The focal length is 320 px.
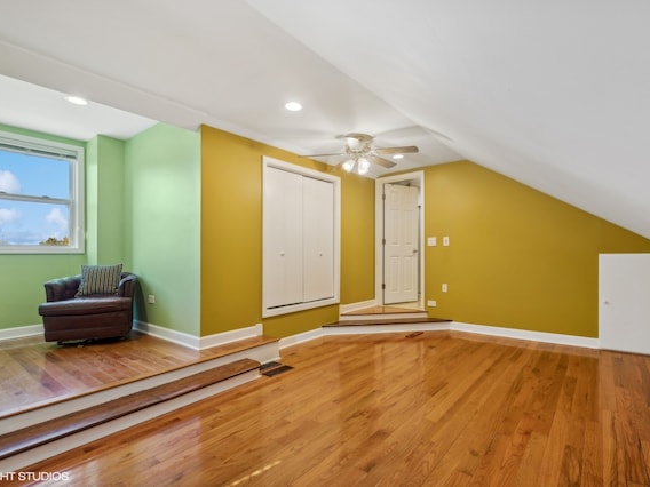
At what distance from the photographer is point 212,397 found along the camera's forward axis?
2806 mm

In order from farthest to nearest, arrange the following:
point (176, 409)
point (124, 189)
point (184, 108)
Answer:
1. point (124, 189)
2. point (184, 108)
3. point (176, 409)

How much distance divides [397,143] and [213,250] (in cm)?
256

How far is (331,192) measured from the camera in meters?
4.87

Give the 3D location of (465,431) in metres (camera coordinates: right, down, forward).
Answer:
(0.95, 1.27, 2.13)

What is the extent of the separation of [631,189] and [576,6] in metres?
1.54

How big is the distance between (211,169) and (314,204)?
154cm

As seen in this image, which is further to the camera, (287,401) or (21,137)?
(21,137)

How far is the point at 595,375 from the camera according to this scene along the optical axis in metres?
2.97

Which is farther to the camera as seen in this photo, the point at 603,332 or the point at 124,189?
the point at 124,189

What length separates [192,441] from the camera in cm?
214

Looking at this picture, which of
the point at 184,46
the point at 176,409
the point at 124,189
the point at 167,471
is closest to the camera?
the point at 167,471

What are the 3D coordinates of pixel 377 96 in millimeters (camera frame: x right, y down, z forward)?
(458, -1273, 2775)

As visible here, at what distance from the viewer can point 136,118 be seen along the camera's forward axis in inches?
152

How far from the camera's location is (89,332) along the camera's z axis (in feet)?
11.7

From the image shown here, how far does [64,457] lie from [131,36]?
2626 millimetres

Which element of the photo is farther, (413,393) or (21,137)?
(21,137)

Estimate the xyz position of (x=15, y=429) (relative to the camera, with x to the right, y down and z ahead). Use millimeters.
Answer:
(-1930, 1163, 2121)

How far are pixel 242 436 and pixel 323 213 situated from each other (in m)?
3.13

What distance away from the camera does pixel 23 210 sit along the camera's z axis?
4.20 meters

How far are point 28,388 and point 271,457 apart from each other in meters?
1.98

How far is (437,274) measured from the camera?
4951 mm

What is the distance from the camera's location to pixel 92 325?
3.58 m
